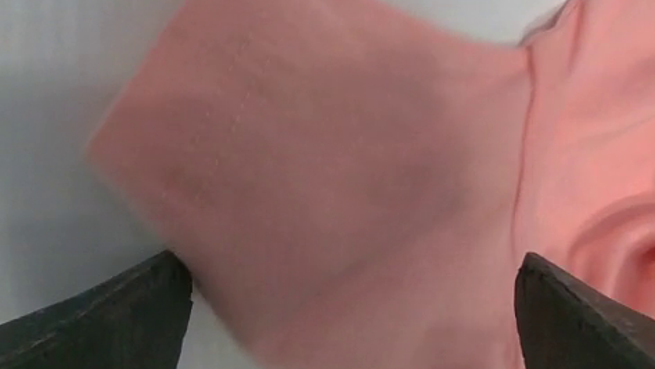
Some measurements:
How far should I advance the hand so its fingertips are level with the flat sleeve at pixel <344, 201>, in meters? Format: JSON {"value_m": 0.016}
